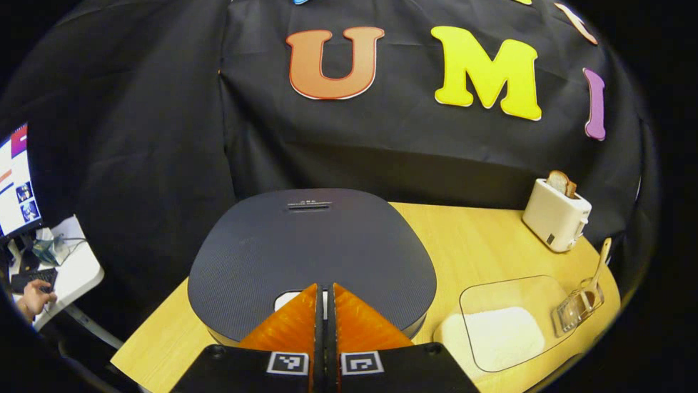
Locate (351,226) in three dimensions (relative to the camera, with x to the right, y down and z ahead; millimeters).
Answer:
(3, 32, 206)

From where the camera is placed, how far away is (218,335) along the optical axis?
0.313ft

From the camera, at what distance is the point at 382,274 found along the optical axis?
15.3cm

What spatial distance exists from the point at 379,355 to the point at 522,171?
0.709 metres

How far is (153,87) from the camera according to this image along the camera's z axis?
0.427m

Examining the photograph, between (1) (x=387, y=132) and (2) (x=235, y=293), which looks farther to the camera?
(1) (x=387, y=132)

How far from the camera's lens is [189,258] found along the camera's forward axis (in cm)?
70.7

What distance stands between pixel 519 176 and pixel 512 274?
35.6cm

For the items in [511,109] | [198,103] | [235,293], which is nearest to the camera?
[235,293]

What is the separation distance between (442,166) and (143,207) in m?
0.972

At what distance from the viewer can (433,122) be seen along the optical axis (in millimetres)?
555

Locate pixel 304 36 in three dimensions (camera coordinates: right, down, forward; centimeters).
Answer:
(-12.2, -55.8, 51.8)

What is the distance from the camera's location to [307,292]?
0.408ft

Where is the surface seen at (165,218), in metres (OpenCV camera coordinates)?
(-0.644, 0.090, 0.602)

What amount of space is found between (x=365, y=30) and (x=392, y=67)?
6.48 inches

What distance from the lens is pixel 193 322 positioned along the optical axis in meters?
0.229

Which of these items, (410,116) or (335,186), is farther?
(335,186)

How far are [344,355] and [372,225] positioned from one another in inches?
5.96

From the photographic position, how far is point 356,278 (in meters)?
0.148

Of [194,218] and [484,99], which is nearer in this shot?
[484,99]

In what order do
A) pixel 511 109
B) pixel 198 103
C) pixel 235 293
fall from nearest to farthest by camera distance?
1. pixel 235 293
2. pixel 511 109
3. pixel 198 103

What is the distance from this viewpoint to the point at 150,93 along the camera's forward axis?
0.430 m

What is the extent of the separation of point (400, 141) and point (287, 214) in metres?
0.470
